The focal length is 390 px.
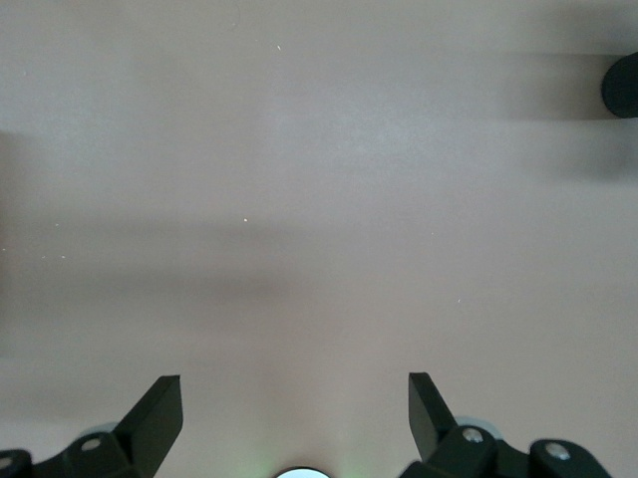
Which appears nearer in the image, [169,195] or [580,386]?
[169,195]

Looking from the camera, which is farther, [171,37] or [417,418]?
[171,37]

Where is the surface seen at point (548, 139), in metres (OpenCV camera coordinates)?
(0.368, -0.163, 0.619)

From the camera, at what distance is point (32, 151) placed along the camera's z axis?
61.5cm

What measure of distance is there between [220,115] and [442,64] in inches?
14.00

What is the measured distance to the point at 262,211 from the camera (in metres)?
0.637

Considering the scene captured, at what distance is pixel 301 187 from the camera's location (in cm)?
63.1

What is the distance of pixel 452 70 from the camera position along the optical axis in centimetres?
59.9

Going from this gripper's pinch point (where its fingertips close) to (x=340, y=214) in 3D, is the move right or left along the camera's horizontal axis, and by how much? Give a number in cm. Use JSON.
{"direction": "right", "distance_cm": 4.2}

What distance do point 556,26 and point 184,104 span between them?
58.9 cm

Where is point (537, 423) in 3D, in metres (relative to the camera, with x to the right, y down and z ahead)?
(0.403, 0.342, 0.711)

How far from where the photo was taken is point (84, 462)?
0.316 feet

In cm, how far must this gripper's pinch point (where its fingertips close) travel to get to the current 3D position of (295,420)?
60.9

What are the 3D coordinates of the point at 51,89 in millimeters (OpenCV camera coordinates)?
(-423, -238, 598)

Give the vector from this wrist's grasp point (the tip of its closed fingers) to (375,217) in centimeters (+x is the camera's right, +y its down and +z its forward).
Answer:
(10.0, -9.8, 47.6)

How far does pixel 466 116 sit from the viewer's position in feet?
2.006

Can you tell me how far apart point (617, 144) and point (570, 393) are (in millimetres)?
445

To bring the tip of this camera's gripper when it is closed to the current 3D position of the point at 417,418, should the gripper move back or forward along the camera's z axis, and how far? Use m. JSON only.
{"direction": "back", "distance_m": 0.022}

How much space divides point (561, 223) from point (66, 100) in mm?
830

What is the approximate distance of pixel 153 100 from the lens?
60.3cm

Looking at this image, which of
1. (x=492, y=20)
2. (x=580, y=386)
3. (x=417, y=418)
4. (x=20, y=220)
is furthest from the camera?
(x=580, y=386)

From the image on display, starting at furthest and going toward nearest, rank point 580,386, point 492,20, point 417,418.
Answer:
point 580,386 > point 492,20 > point 417,418

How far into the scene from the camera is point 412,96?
1.987ft

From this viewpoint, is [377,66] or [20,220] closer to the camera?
[377,66]

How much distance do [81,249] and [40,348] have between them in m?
0.202

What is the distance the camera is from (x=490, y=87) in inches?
23.78

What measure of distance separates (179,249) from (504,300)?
564 millimetres
